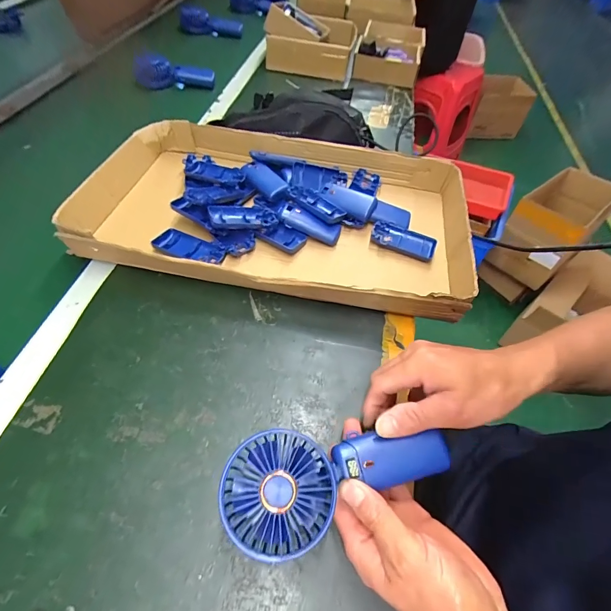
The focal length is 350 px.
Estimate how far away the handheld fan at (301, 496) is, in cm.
27.3
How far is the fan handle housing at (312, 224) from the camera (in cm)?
50.0
